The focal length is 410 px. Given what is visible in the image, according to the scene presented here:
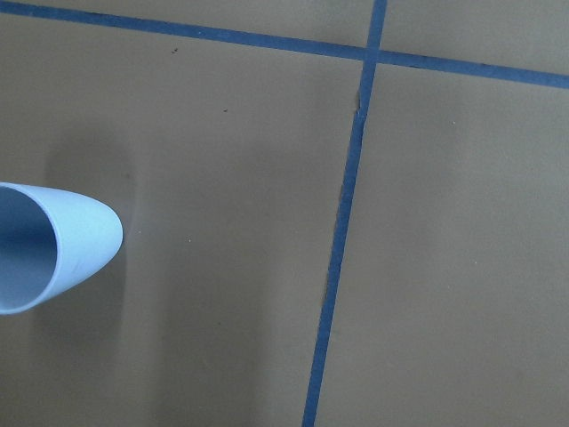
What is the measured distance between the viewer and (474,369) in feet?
1.076

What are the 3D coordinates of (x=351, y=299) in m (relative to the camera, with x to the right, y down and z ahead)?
(0.053, 0.070, 0.332)

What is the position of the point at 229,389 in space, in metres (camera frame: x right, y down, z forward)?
(-0.046, 0.148, 0.343)

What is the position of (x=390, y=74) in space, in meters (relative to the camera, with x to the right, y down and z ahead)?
(0.083, -0.108, 0.323)

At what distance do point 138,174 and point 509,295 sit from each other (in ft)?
1.032

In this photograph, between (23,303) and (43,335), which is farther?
(43,335)

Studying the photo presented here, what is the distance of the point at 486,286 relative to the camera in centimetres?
32.4

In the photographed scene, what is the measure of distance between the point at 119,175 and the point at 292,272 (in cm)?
16.4

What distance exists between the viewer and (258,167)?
0.333 metres

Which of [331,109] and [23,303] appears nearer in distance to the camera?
[23,303]

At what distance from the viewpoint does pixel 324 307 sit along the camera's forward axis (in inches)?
13.15

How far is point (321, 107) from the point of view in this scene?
328 millimetres

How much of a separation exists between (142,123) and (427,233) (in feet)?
0.811

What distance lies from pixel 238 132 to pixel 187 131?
43 mm

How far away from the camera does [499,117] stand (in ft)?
1.045

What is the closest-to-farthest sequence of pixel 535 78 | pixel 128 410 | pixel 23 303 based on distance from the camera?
pixel 23 303 < pixel 535 78 < pixel 128 410

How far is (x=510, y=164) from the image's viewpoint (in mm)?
319

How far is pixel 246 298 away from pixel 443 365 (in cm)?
16.7

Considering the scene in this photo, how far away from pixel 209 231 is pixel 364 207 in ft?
0.418

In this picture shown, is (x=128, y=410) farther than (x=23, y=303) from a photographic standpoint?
Yes

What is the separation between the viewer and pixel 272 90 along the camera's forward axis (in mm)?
330

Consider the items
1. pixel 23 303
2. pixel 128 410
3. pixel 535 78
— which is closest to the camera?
pixel 23 303

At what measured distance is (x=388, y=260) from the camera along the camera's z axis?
329mm
